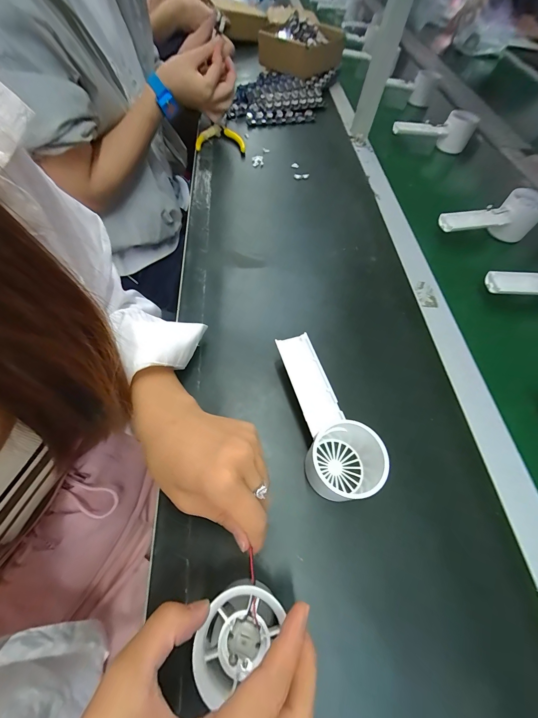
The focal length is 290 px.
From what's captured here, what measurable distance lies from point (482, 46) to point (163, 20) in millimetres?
835

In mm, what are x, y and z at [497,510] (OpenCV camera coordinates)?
(201, 133, 254)

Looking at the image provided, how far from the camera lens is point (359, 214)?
45.2 centimetres

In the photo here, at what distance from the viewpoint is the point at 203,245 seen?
0.40 meters

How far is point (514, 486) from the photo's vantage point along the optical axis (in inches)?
10.43

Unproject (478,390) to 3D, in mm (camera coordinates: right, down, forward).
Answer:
(226, 34, 312)

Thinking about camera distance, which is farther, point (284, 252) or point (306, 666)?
point (284, 252)

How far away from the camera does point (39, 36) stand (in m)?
0.35

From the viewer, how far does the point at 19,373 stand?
5.88 inches

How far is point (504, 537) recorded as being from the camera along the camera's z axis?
243 millimetres

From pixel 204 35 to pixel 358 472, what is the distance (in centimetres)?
66.6

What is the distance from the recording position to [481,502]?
0.26 m

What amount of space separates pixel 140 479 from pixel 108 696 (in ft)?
0.81

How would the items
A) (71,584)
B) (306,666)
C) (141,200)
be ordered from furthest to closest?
(141,200) > (71,584) > (306,666)

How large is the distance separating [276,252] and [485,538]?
0.39 metres

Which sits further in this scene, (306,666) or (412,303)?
(412,303)

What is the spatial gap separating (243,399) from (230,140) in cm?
51.7

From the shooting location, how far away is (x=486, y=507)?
0.26 metres

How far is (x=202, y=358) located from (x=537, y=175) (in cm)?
73.3

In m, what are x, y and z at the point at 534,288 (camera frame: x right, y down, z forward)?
(0.330, -0.088, 0.359)

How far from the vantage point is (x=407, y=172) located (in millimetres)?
719

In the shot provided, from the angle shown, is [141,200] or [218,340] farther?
[141,200]

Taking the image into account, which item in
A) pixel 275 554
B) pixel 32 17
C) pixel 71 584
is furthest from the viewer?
pixel 32 17
